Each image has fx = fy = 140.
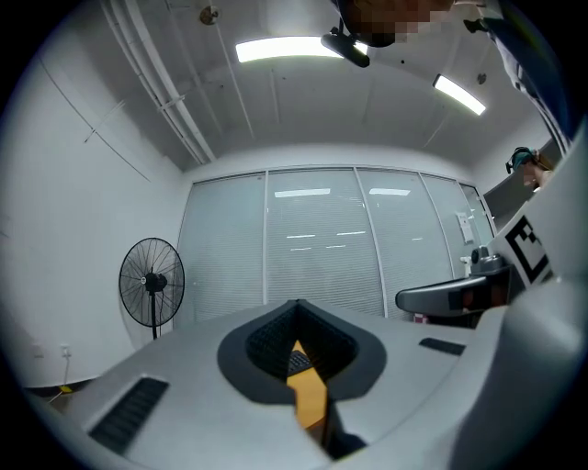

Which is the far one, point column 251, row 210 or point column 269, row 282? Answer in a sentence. That's point column 251, row 210.
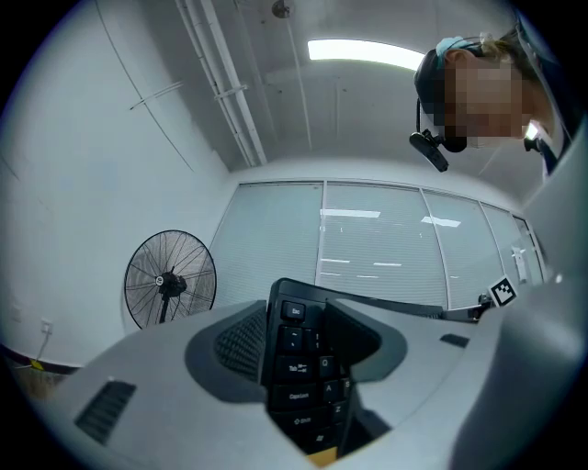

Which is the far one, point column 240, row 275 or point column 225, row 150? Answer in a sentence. Point column 225, row 150 is more distant.
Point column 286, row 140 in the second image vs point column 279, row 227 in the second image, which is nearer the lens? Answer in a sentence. Point column 279, row 227 in the second image is in front.
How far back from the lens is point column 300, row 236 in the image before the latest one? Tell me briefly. Somewhere near 1.32 meters.
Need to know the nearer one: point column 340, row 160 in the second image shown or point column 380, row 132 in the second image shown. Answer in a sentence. Point column 340, row 160 in the second image shown is the nearer one.
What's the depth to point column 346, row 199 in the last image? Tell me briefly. 1.20 meters or so.
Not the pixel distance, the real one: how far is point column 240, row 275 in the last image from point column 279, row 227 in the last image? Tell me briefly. Approximately 0.50 meters.
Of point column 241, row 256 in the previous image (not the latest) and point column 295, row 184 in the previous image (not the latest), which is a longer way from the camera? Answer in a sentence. Point column 295, row 184 in the previous image (not the latest), it's more distant.
